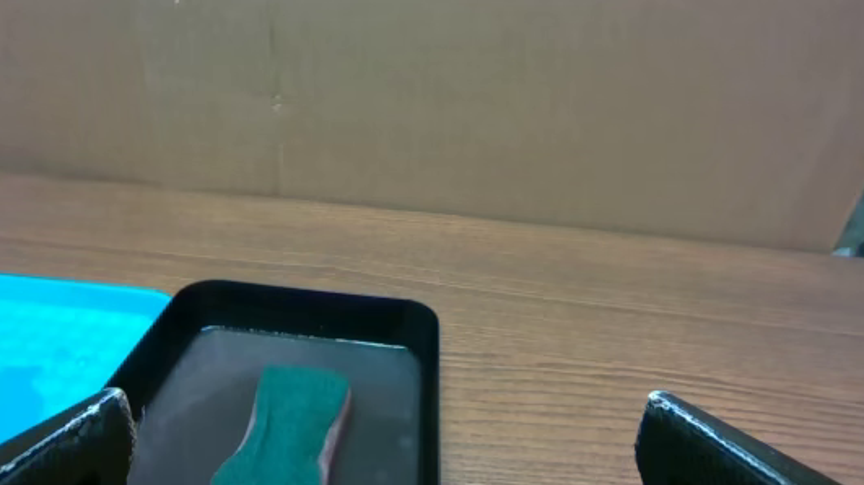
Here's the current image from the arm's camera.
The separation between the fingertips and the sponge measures 19.6 centimetres.
